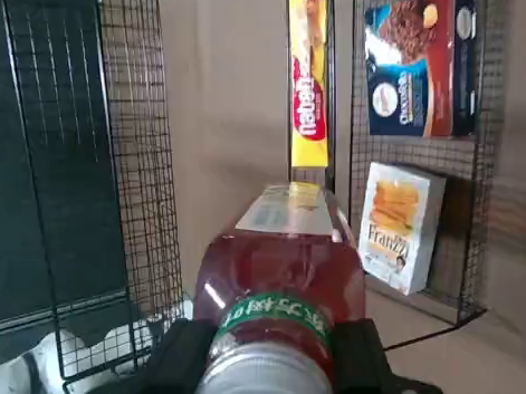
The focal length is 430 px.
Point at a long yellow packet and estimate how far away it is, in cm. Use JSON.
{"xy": [308, 75], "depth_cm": 40.4}
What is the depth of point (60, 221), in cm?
161.5
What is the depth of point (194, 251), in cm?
119.4
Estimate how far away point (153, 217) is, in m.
1.403
